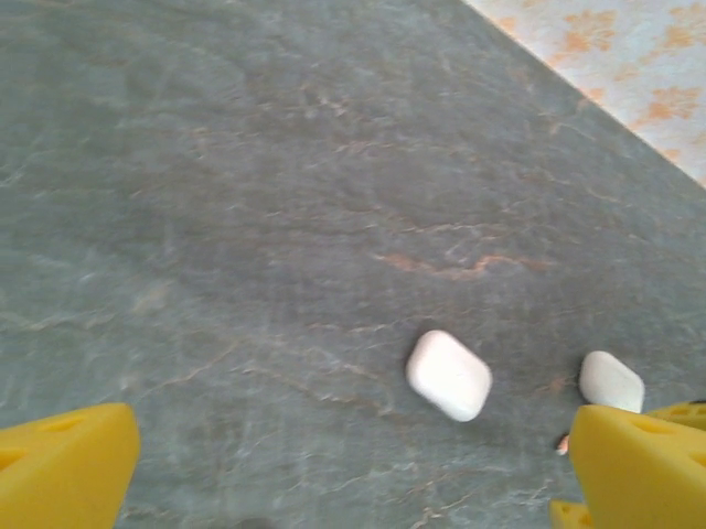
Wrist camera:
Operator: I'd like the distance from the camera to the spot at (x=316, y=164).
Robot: 30.4 cm
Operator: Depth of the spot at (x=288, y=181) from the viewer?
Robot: 29.1 cm
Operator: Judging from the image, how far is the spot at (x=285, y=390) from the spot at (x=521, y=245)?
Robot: 23.9 cm
